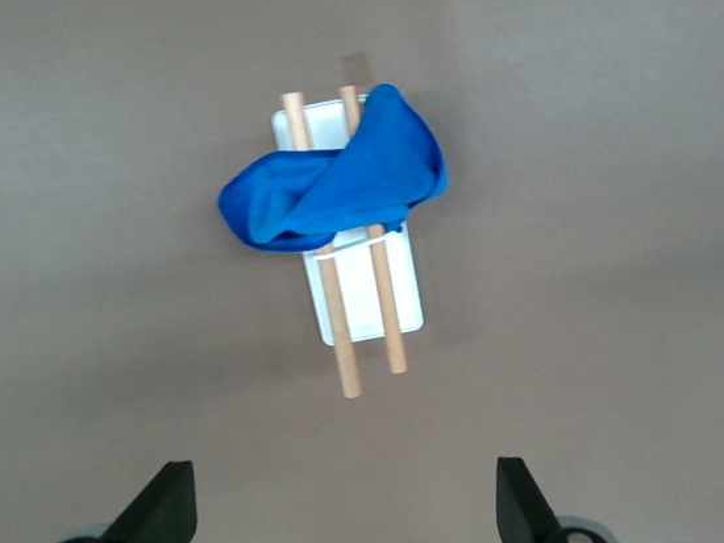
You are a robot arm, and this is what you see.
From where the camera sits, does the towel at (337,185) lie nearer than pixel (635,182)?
yes
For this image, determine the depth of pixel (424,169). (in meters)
Pixel (424,169) sits 0.444 m from the camera.
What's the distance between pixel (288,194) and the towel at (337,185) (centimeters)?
distance from pixel (288,194) to the towel at (337,185) is roughly 3.6 cm
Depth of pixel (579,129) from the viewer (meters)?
In camera coordinates, pixel (579,129) has a depth of 0.499 m.
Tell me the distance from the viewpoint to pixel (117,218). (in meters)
Pixel (117,218) lies at roughly 0.515 m from the camera.
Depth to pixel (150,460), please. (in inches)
Pixel (150,460) lies at roughly 22.5 in from the camera.
